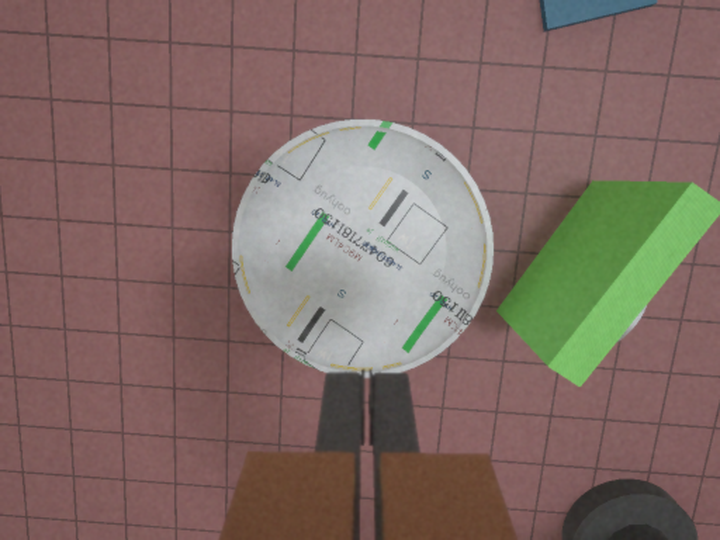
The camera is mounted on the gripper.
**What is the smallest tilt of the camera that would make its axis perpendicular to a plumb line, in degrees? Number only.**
79

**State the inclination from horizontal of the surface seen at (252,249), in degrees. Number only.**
26

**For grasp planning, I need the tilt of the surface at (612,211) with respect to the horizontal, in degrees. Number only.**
90

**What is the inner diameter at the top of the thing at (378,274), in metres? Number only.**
0.16

